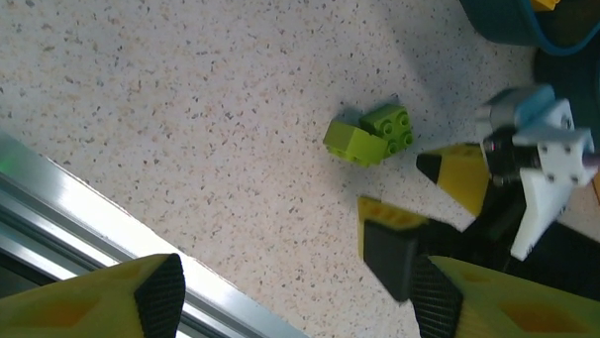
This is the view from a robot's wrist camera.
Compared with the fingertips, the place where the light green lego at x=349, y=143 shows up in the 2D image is higher.
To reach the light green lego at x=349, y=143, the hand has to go right.
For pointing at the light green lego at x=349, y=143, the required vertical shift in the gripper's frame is down.
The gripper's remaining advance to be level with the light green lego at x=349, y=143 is 16.3 centimetres.
